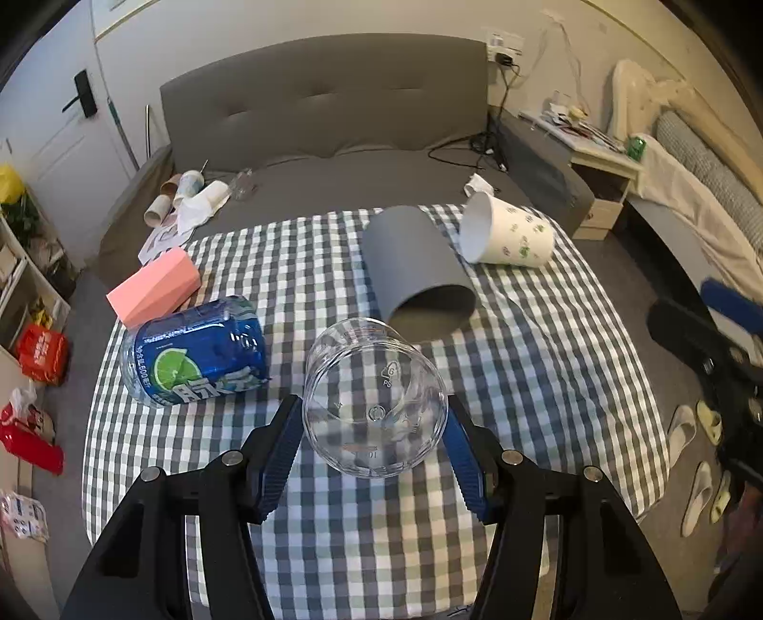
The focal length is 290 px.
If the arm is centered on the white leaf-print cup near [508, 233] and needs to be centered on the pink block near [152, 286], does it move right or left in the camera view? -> Left.
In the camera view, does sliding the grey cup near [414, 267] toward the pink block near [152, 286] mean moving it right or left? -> Left.
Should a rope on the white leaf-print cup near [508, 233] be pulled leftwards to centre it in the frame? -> Yes.
